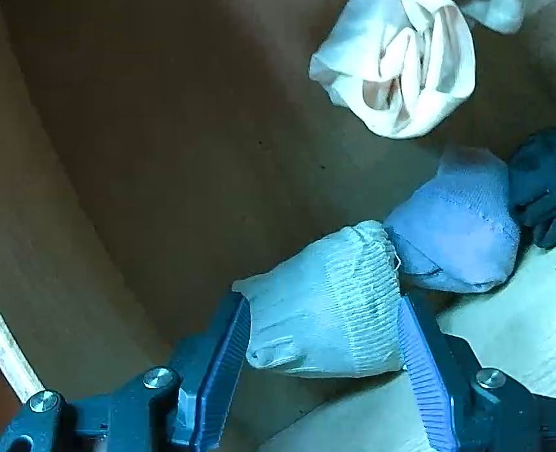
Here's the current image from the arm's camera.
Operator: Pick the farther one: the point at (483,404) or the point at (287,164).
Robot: The point at (287,164).
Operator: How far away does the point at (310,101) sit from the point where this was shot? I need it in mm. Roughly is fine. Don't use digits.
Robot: Two hundred sixty millimetres.
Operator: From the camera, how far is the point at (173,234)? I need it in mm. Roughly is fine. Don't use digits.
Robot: Two hundred forty-six millimetres.
